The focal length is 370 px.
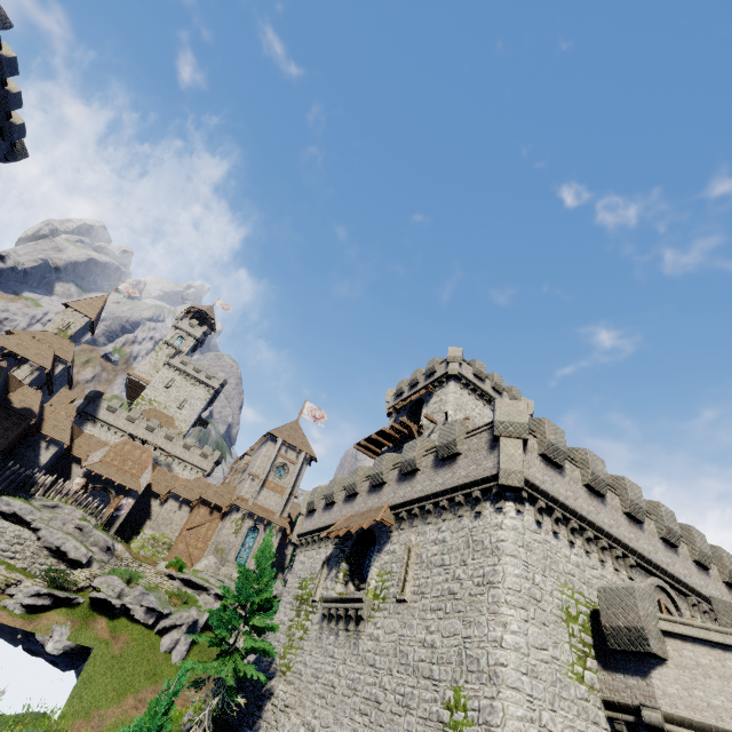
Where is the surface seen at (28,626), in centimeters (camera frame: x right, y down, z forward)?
(-1958, 1507, 2120)

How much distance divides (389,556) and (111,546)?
26.8 meters

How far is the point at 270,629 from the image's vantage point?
1995 centimetres

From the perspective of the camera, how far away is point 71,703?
19.0m

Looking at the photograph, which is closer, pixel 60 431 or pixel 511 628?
pixel 511 628

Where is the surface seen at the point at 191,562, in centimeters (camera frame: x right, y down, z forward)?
(-1771, 1991, 3716)

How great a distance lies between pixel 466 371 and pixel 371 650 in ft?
78.9

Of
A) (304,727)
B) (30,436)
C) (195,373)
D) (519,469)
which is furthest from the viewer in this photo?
(195,373)

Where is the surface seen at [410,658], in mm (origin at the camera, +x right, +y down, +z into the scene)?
(1667, 11060, 13852)

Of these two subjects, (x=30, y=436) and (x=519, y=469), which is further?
(x=30, y=436)

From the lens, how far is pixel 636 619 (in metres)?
11.9

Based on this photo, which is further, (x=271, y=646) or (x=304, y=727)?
(x=271, y=646)

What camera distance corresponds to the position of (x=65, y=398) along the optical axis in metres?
59.8

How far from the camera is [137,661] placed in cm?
2305

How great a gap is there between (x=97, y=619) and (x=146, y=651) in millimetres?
3804

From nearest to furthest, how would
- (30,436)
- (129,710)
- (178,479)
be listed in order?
(129,710), (30,436), (178,479)

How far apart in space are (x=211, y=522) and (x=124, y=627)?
15367 mm

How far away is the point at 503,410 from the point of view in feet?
52.5

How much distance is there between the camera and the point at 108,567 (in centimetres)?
3041

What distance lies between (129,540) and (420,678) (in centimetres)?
3894

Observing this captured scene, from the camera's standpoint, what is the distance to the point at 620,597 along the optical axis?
12523 millimetres

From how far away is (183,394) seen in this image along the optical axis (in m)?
67.1

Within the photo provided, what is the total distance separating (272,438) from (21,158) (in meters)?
34.9
